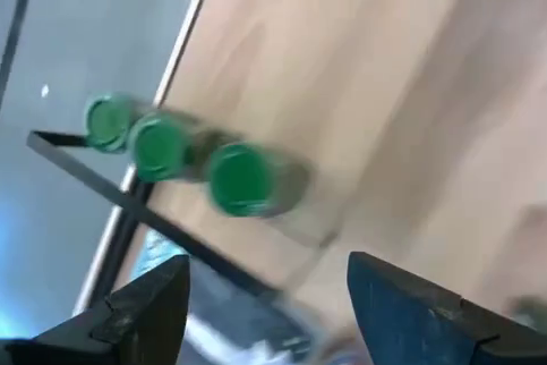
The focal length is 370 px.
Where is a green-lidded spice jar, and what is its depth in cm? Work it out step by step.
Position in the image: (257, 176)
Endpoints: (257, 215), (259, 146)
Apparent span = √((259 - 257)² + (215 - 146)²) = 69 px
True span ≈ 4.3 cm
Depth = focal length · true span / apparent span = 370 · 4.3 / 69 = 23.1 cm
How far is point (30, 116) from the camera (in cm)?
162.2
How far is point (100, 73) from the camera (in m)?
1.45
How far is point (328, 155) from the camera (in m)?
0.30
